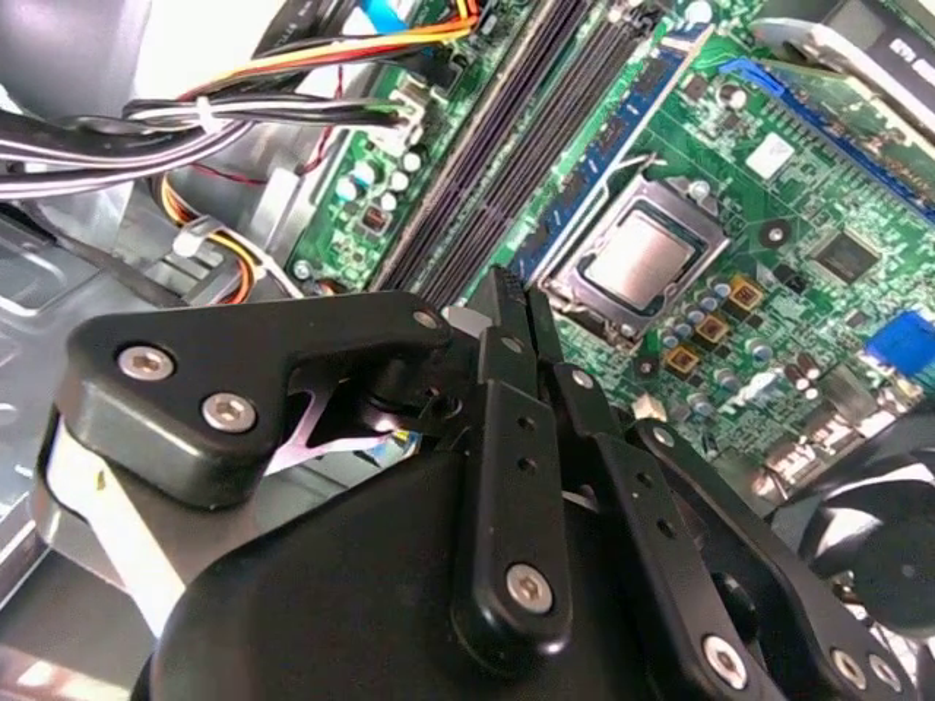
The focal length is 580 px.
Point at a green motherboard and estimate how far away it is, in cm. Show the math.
Position in the image: (796, 249)
Endpoints: (380, 71), (900, 313)
Size in the image = √((900 − 380)² + (313 − 71)²) = 574 px
Real size ≈ 22.8 cm
Distance from the camera = focal length × real size ÷ size in the image = 580 × 22.8 ÷ 574 = 23.0 cm
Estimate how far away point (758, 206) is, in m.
0.22
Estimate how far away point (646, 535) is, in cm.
8.3
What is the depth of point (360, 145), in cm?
21.7
